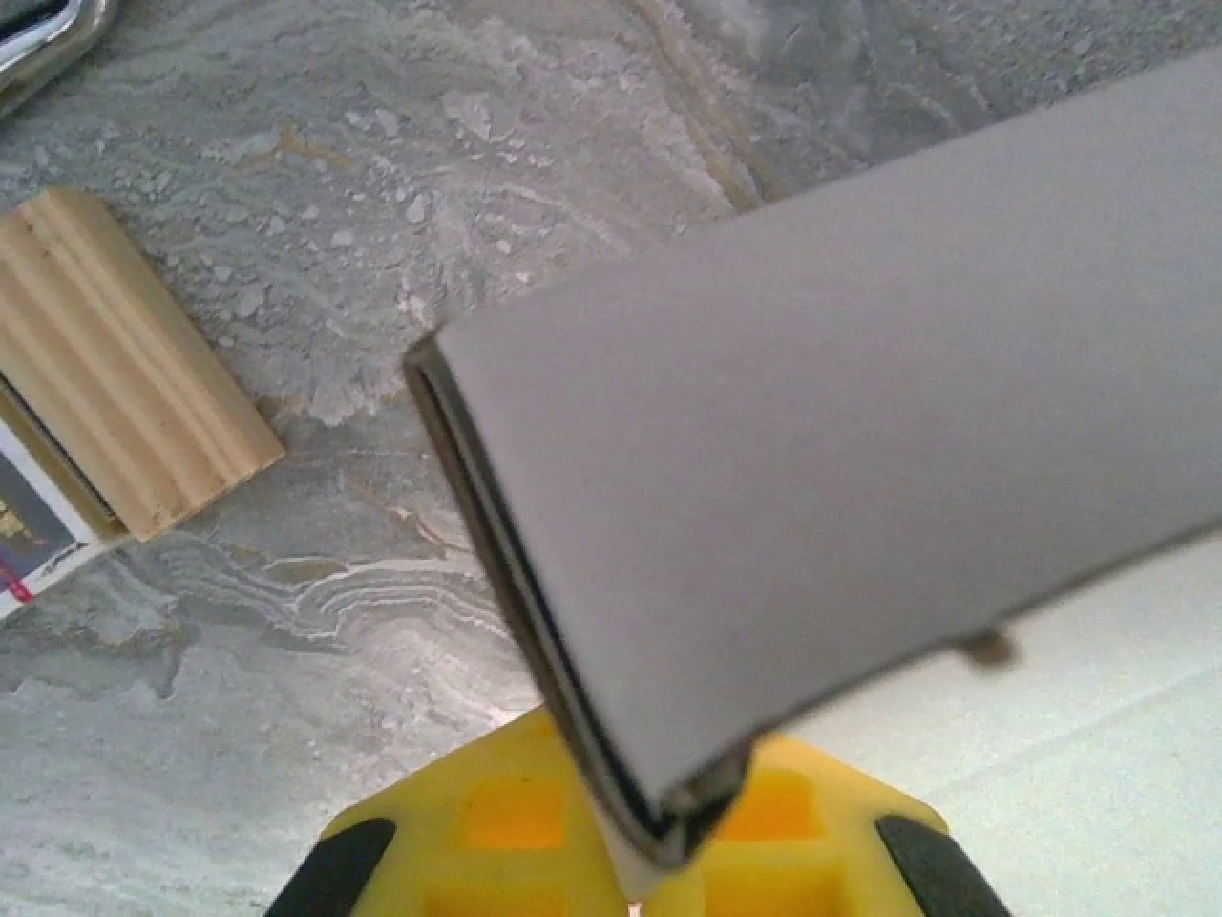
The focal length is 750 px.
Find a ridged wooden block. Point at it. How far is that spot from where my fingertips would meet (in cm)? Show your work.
Where the fingertips would meet: pixel (630, 741), depth ~ 9.3 cm
Ridged wooden block: pixel (104, 354), depth ~ 13.4 cm
Forward = object depth - fingertip depth = 13.4 - 9.3 = 4.1 cm
Right of the fingertips ~ -9.5 cm
Down from the fingertips ~ -5.4 cm
Straight-line distance = sqrt(forward**2 + right**2 + down**2) = sqrt(4.1**2 + (-9.5)**2 + (-5.4)**2) = 11.7 cm
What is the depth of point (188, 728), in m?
0.163
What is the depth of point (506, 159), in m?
0.147
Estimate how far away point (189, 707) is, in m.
0.163
